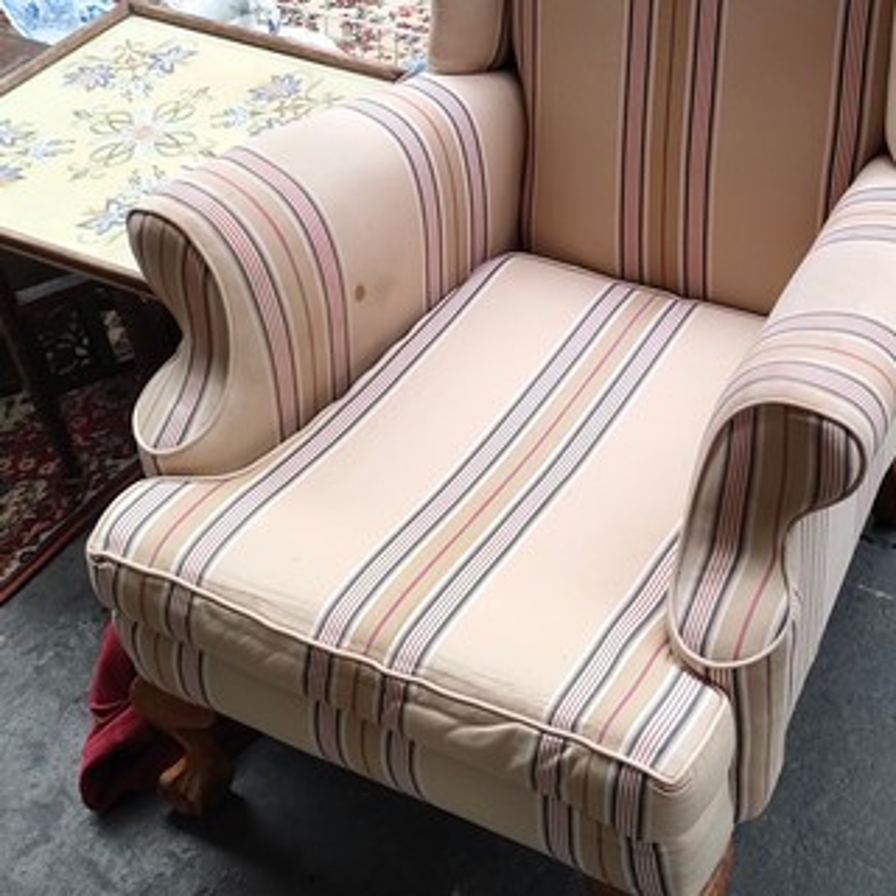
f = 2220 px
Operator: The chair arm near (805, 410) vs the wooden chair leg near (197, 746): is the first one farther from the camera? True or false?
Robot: false
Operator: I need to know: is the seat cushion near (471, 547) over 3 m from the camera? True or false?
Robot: false
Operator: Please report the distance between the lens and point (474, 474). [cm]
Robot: approx. 210.2 cm
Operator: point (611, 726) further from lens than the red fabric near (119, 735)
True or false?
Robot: false
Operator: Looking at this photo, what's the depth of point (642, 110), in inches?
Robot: approx. 90.2 in
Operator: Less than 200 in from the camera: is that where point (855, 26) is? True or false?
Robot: true
